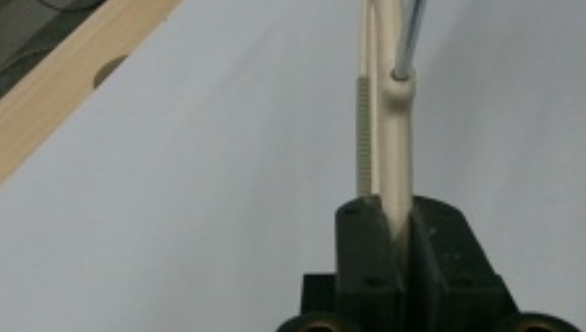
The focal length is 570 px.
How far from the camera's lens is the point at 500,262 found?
27.5 cm

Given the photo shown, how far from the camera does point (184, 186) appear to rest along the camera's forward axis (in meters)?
0.350

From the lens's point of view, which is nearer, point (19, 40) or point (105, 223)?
point (105, 223)

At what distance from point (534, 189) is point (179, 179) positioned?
0.682 feet

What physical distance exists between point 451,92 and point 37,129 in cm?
30.0

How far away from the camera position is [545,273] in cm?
26.7

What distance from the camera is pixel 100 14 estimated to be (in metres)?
0.520

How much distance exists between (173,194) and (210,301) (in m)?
0.078

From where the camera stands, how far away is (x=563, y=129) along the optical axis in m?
0.316

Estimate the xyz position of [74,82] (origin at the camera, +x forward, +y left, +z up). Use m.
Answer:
(0.467, 0.169, 0.065)

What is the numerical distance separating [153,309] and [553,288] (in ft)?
0.669

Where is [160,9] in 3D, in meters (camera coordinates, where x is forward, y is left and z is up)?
(0.503, 0.110, 0.132)

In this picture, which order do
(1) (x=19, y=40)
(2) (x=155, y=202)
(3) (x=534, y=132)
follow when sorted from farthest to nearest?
(1) (x=19, y=40) → (2) (x=155, y=202) → (3) (x=534, y=132)

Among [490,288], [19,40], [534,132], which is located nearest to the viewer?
[490,288]

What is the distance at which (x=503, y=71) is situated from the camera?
353mm

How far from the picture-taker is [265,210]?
32.6 cm

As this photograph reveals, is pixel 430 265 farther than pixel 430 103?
No

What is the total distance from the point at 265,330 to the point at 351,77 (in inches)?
7.02

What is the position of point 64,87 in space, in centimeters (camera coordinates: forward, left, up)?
(46.7, 17.7, 6.0)

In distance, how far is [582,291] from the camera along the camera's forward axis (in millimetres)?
257

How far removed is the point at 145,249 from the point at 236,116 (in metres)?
0.105

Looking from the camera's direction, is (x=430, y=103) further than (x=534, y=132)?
Yes

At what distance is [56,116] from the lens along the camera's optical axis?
0.446 meters
